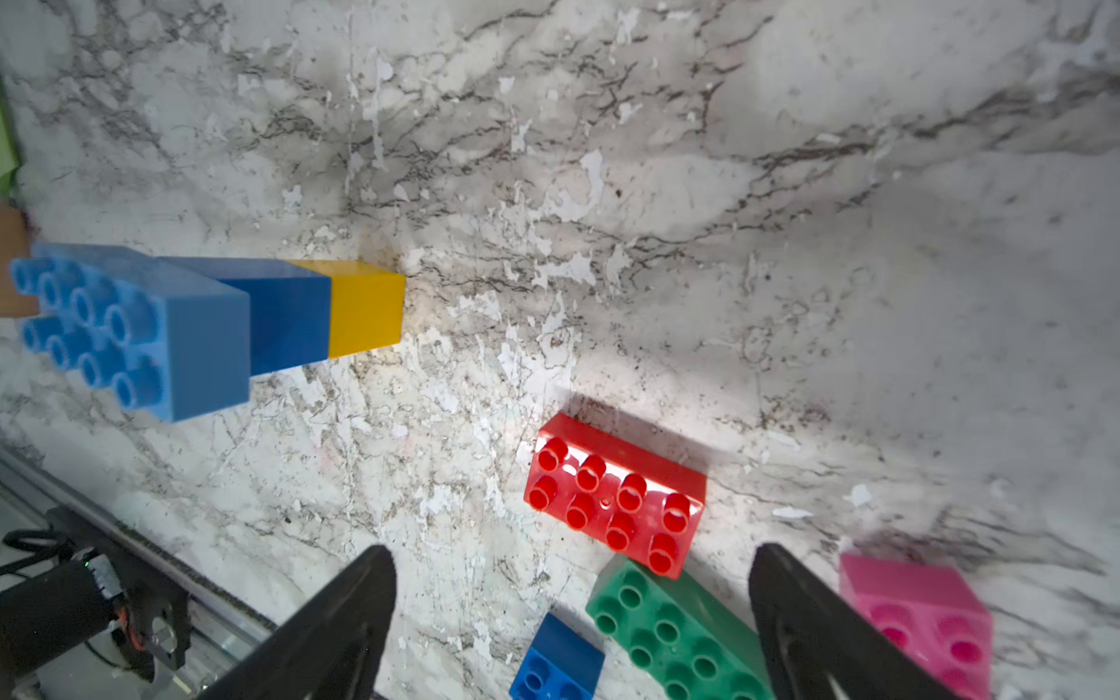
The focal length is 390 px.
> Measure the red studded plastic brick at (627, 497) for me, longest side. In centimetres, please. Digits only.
6.1
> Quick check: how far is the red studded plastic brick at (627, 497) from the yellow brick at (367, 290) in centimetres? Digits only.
13.2
